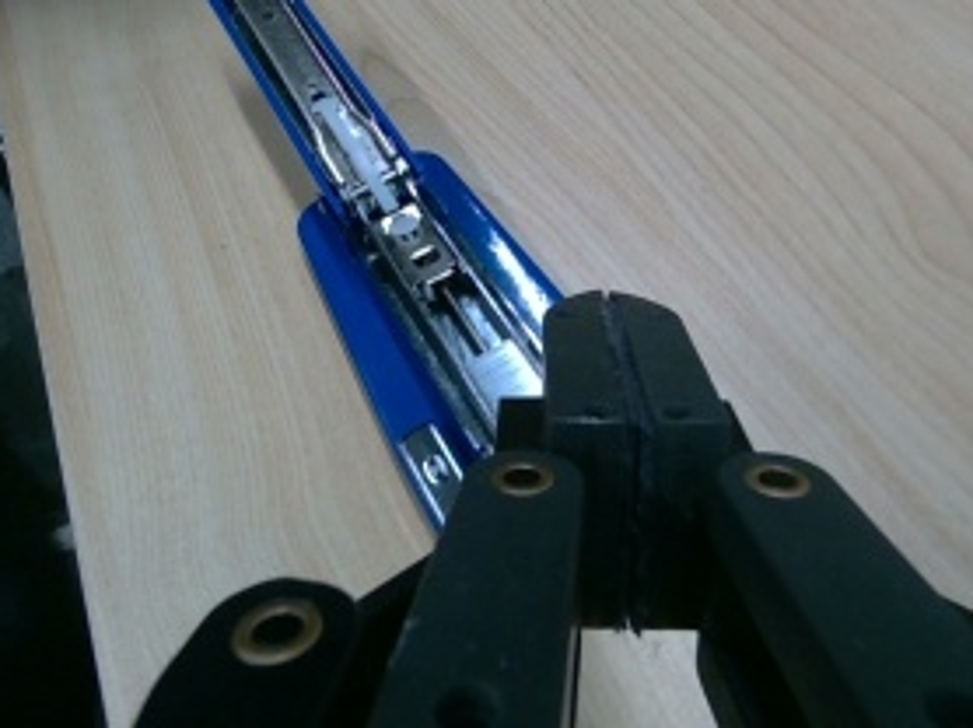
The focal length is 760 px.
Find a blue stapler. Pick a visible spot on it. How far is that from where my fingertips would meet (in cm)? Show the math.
Where the fingertips would meet: pixel (601, 352), depth ≈ 11.2 cm
Blue stapler: pixel (435, 292), depth ≈ 17.7 cm
Forward = object depth - fingertip depth = 17.7 - 11.2 = 6.5 cm
Right of the fingertips ≈ -3.3 cm
Down from the fingertips ≈ -1.0 cm
Total distance = sqrt(forward^2 + right^2 + down^2) = sqrt(6.5^2 + (-3.3)^2 + (-1.0)^2) = 7.4 cm
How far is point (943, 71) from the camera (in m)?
0.238
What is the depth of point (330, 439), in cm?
19.2
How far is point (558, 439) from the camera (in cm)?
7.6
